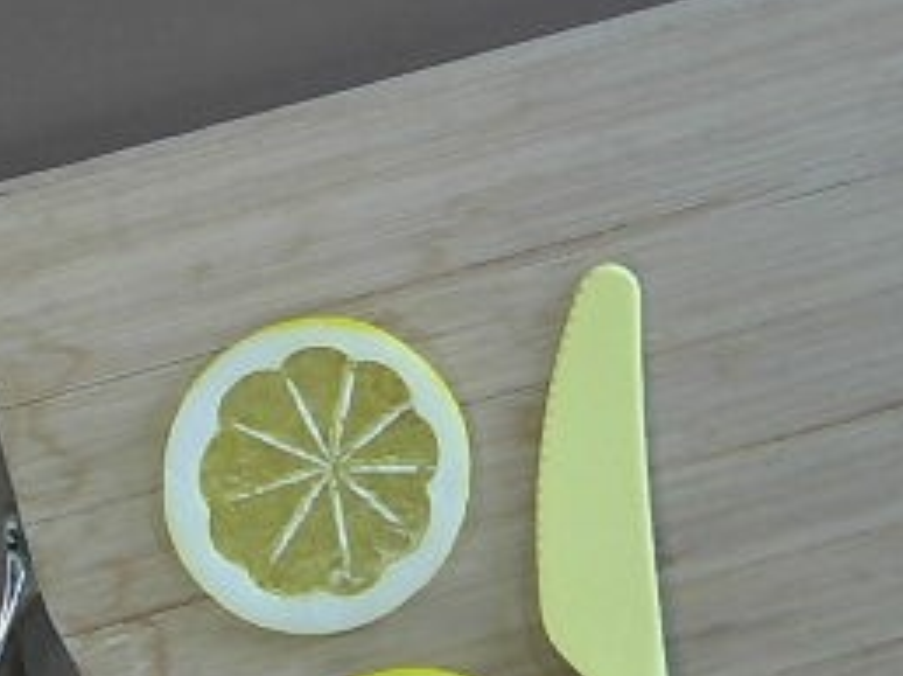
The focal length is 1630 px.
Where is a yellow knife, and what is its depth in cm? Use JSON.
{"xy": [593, 492], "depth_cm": 30.8}
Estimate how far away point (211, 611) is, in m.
0.31
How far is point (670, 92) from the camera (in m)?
0.31
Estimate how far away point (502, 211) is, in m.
0.31
